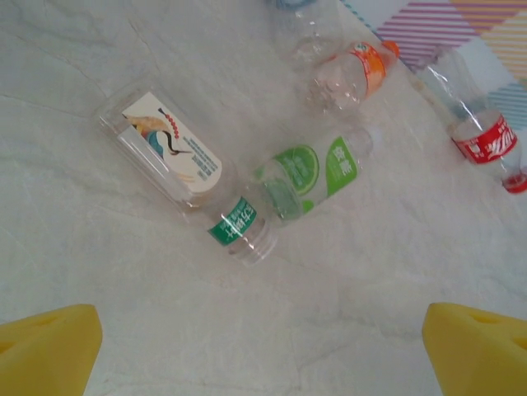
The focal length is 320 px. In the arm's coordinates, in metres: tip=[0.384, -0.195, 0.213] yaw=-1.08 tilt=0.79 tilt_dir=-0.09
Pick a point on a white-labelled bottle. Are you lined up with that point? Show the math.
White-labelled bottle: pixel (169, 148)
Where the gripper would land if it went straight down: (142, 282)
Error right in the picture ≈ 0.002 m
Error up in the picture ≈ 0.092 m
Picture right, in the arm's axes = (cos(yaw), sin(yaw)) = (cos(-1.08), sin(-1.08)) = (0.471, -0.882)
Picture up, in the arm's axes = (-sin(yaw), cos(yaw)) = (0.882, 0.471)
Move = error right × picture right + error up × picture up = 0.002 × (0.471, -0.882) + 0.092 × (0.882, 0.471) = (0.082, 0.042) m
New position = tip + move = (0.384, -0.195) + (0.082, 0.042) = (0.466, -0.153) m
Distance to move = √(0.082² + 0.042²) = 0.092 m
Lined up (within 0.02 m)? 0.092 ≥ 0.02, so no
